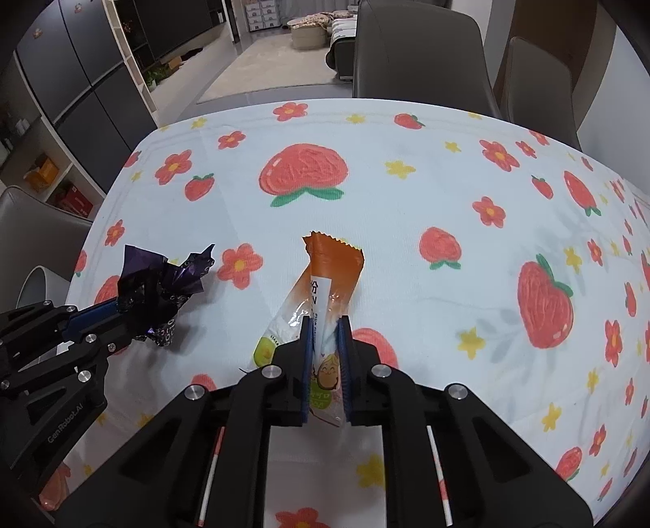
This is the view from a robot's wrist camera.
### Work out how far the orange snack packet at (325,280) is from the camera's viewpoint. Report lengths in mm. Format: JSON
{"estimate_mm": 117}

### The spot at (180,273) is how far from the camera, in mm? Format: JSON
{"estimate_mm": 137}

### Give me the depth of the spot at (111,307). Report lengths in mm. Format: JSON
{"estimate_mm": 105}

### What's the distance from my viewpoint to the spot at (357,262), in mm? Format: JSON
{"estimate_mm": 130}

